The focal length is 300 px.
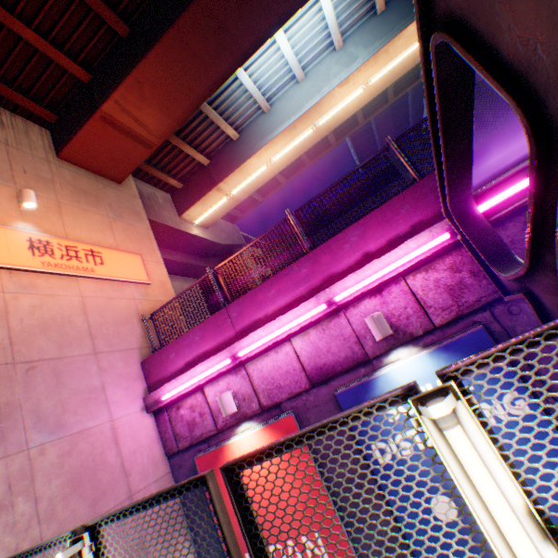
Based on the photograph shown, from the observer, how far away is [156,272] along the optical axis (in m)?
9.99

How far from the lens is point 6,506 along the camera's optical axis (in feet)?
14.7

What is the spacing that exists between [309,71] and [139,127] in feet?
23.3

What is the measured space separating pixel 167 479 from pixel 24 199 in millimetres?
7231

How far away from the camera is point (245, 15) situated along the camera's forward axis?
7.83 meters

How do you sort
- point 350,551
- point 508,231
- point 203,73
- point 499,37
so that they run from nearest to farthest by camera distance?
point 499,37, point 508,231, point 350,551, point 203,73

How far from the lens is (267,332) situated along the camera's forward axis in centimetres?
594

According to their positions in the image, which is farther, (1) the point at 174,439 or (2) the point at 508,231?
(1) the point at 174,439

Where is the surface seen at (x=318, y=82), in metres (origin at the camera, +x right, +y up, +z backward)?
(1.58, 7.73, -11.56)

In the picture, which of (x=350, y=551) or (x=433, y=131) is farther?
(x=350, y=551)

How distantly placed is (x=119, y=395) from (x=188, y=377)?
1.62 meters

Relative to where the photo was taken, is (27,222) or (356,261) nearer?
(356,261)

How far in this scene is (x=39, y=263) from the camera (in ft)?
22.0

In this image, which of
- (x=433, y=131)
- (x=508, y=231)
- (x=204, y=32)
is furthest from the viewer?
(x=204, y=32)

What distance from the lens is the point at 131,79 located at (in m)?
7.99

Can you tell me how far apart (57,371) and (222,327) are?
332cm

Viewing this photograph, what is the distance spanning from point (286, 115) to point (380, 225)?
29.1 ft

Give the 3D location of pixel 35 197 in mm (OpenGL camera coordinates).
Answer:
(-5877, 1975, -7169)

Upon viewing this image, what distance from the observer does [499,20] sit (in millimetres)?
1447

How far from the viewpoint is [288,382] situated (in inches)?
229

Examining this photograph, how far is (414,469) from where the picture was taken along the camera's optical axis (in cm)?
467

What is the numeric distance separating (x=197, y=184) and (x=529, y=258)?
526 inches

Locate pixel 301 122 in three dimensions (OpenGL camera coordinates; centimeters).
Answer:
(92, 642, -1207)
